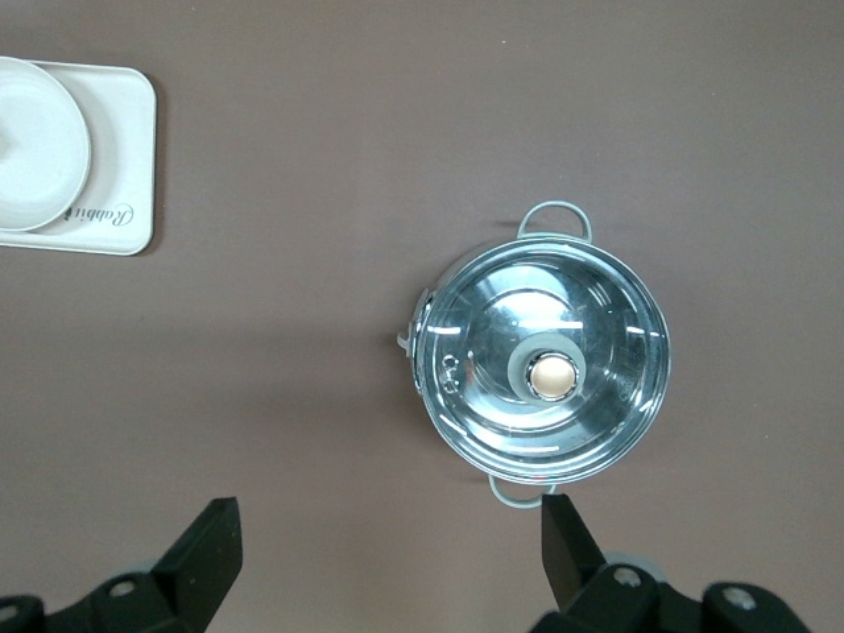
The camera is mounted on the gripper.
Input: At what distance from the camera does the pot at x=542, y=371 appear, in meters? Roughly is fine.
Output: about 0.44 m
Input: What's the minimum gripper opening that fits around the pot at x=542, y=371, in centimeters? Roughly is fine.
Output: about 24 cm
